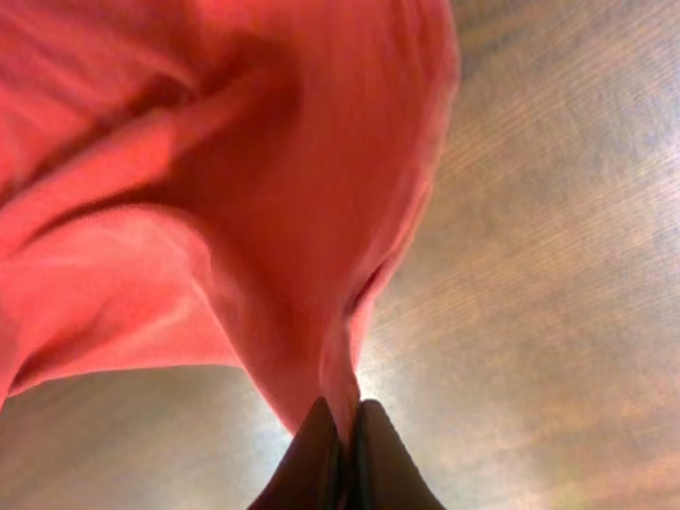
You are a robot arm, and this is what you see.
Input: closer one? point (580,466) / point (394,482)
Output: point (394,482)
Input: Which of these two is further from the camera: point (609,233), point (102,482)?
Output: point (102,482)
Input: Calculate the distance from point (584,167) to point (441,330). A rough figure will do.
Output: about 10 cm
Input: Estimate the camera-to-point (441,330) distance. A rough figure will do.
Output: about 23 cm
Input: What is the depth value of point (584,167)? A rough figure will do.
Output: about 17 cm
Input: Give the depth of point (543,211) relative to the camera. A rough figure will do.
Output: about 19 cm
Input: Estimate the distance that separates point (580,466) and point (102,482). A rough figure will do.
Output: about 38 cm
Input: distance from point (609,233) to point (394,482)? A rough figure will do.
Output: about 16 cm
